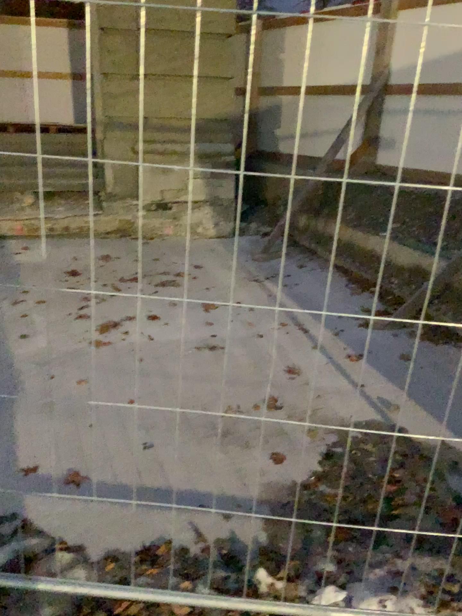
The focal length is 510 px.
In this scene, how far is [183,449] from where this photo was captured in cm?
244

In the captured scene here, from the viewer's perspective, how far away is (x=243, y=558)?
186cm

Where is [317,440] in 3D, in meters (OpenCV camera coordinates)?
(0.45, 0.71, 2.60)

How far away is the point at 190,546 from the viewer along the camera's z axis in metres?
1.91

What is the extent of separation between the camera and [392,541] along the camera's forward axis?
1938 mm

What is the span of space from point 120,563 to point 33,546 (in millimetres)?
332

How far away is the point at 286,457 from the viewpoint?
2.44 meters

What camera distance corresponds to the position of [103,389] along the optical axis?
284cm

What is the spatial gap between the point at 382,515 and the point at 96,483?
1202mm

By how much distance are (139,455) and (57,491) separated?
0.39m

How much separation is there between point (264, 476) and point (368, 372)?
4.08 ft

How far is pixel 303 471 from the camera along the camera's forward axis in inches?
92.6

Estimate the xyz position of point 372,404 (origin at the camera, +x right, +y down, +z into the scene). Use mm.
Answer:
(819, 590, 2914)

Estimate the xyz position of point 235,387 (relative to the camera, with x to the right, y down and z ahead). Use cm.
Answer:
(3, 51, 302)

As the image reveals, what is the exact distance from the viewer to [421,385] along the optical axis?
318cm

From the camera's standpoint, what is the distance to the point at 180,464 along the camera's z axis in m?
2.35

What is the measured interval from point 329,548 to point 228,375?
1359 millimetres
